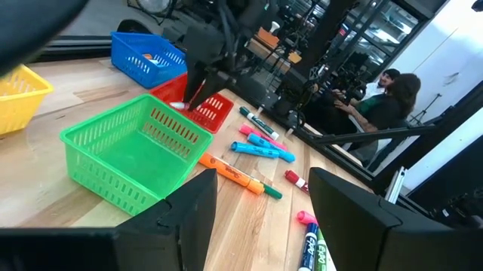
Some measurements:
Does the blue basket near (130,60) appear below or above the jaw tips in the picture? In the picture, the blue basket near (130,60) is above the jaw tips.
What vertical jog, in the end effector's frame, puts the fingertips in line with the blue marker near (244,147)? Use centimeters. You'd move 12 centimeters down.
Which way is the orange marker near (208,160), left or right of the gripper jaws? Should be left.
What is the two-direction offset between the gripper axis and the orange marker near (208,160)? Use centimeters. Move 6 centimeters left and 11 centimeters down.
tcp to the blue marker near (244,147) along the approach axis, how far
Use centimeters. 34 centimeters in the pointing direction.
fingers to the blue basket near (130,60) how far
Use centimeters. The blue basket near (130,60) is 43 centimeters away.
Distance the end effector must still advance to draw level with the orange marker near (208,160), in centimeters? Something like 24 centimeters.
